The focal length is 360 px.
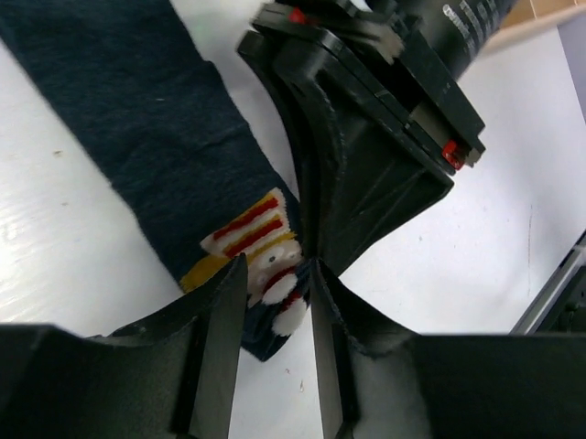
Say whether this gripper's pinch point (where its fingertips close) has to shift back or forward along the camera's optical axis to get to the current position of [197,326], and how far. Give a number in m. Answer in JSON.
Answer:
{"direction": "back", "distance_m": 0.067}

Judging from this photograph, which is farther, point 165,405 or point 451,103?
point 451,103

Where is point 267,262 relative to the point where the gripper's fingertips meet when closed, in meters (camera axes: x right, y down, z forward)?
(-0.007, 0.004, 0.043)

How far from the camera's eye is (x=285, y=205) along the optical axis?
0.698ft

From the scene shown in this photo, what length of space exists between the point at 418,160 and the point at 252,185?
3.67 inches

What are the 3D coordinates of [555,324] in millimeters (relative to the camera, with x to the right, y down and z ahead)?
(276, 107, 371)

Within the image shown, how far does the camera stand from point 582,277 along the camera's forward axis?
16.35 inches

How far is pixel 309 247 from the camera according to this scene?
0.620 ft

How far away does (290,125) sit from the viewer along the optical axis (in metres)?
0.161

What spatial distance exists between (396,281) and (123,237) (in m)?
0.189

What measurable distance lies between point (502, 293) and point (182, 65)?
0.340m

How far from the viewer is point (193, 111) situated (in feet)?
0.628

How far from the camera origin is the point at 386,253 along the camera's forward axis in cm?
26.5

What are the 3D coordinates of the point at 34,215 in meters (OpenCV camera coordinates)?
(-0.111, -0.003, 0.153)

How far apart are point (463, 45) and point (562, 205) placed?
407 millimetres

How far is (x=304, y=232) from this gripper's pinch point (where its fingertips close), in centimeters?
4.2

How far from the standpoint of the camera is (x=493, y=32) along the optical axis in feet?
0.468

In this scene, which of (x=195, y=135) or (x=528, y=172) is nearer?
(x=195, y=135)

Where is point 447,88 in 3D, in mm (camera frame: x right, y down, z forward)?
(57, -49, 130)

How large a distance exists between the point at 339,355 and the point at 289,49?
93 millimetres

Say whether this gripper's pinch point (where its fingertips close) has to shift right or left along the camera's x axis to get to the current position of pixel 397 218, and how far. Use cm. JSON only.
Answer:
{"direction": "right", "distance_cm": 5.6}

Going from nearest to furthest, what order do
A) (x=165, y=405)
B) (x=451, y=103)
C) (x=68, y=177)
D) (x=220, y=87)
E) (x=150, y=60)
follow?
(x=165, y=405) < (x=451, y=103) < (x=68, y=177) < (x=150, y=60) < (x=220, y=87)

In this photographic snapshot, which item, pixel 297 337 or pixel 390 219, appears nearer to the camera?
pixel 390 219

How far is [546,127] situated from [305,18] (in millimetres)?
437

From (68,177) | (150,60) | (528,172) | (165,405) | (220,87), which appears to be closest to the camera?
(165,405)

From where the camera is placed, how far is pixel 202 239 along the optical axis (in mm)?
185

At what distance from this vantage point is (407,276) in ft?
0.901
